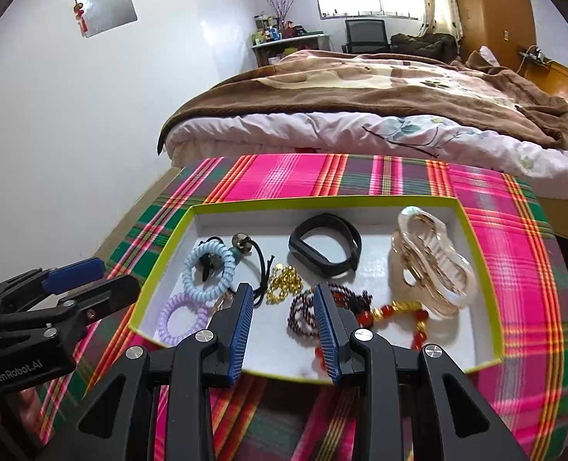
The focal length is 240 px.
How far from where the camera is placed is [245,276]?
20.9 cm

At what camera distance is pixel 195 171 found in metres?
0.38

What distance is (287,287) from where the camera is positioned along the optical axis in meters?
0.19

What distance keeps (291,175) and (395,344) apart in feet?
0.78

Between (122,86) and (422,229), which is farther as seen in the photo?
(122,86)

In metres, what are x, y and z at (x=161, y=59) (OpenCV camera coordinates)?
(-0.826, -1.163, 1.123)

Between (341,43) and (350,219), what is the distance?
2693 millimetres

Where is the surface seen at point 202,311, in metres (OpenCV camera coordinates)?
(-0.068, 0.068, 0.182)

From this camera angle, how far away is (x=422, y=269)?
140 mm

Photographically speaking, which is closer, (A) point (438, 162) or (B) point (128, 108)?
(A) point (438, 162)

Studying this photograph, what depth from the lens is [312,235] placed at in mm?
226

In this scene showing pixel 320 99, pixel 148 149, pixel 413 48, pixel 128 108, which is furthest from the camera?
pixel 413 48

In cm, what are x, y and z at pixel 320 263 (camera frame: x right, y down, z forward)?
(2.8, 2.6, 18.0)

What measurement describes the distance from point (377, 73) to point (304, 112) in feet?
1.85

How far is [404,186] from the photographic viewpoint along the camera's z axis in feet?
0.82

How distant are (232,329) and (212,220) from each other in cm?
19.1

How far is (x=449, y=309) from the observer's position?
0.409 ft

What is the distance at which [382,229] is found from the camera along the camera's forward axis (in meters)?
0.21

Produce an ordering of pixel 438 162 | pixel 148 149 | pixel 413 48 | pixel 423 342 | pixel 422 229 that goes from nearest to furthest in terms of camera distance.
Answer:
pixel 423 342, pixel 422 229, pixel 438 162, pixel 148 149, pixel 413 48

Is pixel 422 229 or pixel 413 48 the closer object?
pixel 422 229

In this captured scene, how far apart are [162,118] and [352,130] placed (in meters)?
1.35

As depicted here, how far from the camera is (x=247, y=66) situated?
196.1 cm

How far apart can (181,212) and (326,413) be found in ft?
0.96
